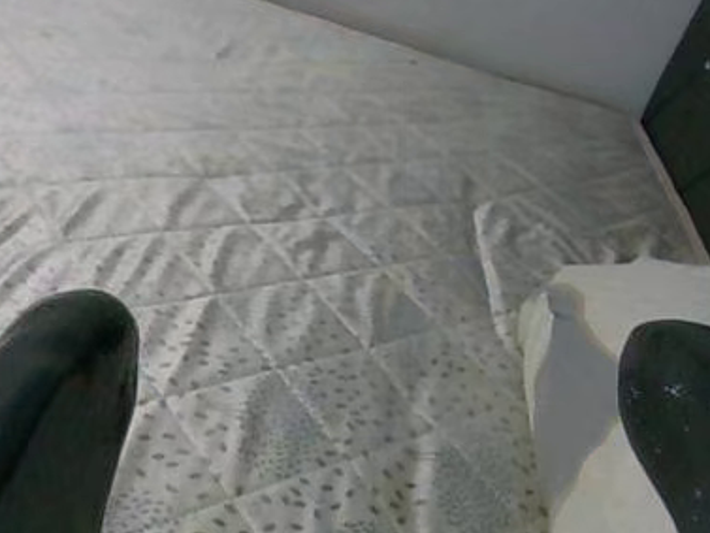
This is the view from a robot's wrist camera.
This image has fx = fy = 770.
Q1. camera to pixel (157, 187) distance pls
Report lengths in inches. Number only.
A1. 30.9

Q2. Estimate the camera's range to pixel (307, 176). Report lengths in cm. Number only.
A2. 89.6

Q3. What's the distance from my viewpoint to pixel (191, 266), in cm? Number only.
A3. 69.2

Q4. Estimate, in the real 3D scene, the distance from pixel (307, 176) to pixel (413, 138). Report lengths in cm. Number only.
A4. 23.1

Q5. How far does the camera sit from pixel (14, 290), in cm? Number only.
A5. 60.0

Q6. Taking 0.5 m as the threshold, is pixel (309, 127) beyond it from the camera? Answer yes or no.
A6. yes

